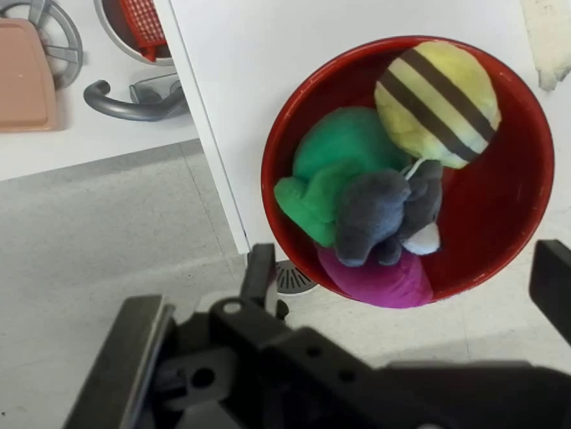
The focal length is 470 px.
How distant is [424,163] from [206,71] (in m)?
0.147

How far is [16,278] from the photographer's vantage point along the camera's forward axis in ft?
4.539

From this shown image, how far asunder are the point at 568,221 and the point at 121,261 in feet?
3.889

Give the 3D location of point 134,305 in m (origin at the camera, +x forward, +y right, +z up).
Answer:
(0.116, -0.036, -0.022)

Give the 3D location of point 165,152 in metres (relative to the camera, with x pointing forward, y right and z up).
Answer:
(1.179, -0.292, 0.151)

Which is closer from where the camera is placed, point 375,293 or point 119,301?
point 375,293

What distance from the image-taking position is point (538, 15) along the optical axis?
0.256 meters

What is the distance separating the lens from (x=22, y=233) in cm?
132.0

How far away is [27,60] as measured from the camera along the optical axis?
652 millimetres

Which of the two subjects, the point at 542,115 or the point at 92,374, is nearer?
the point at 92,374

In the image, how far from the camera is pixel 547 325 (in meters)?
1.300

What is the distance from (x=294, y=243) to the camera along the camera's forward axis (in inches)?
10.90

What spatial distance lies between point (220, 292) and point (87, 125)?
736 millimetres

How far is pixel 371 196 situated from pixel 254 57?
0.407ft

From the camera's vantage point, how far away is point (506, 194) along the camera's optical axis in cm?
27.2

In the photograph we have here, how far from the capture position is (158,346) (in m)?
0.102
